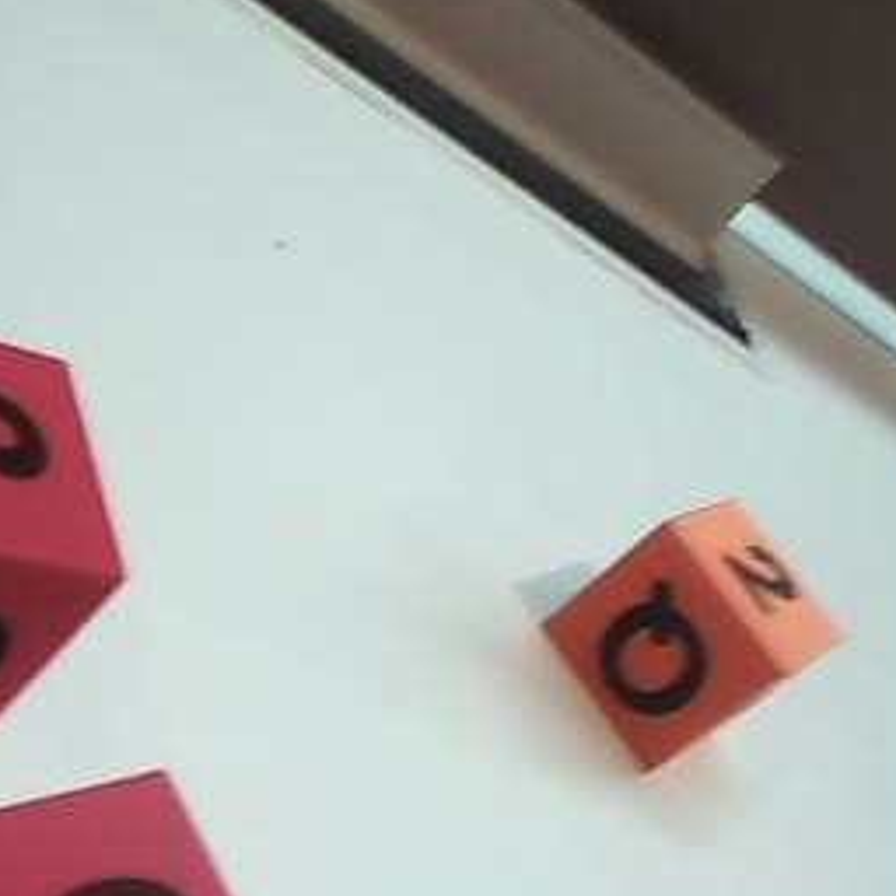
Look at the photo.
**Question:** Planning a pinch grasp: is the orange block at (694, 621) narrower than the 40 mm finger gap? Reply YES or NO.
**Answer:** NO.

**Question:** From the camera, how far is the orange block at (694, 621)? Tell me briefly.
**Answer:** In camera coordinates, the orange block at (694, 621) has a depth of 0.423 m.

